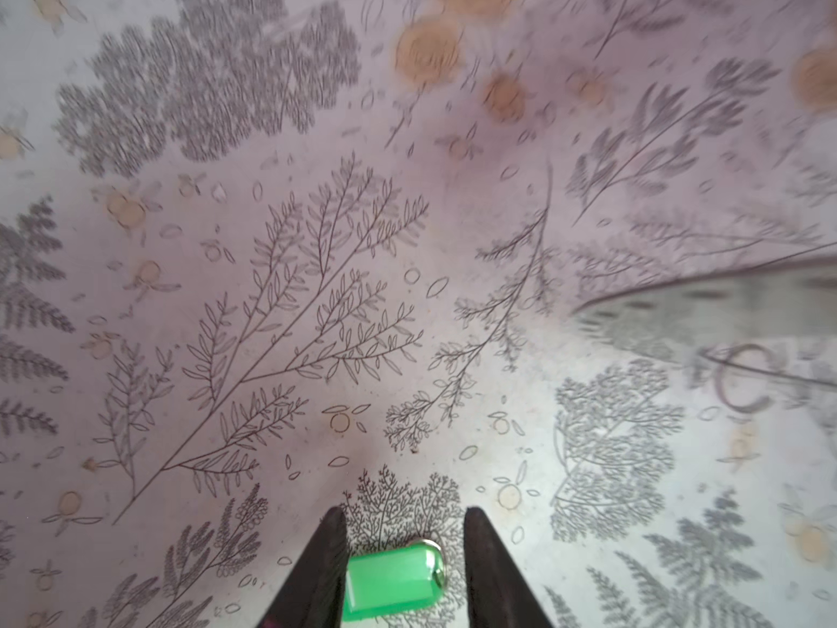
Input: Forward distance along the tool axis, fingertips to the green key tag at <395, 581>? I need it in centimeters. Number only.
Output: 2.0
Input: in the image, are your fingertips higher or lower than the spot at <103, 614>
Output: Higher.
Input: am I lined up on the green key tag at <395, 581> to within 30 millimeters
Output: No.
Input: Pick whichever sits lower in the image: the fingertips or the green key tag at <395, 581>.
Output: The green key tag at <395, 581>.
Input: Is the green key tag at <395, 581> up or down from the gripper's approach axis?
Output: down
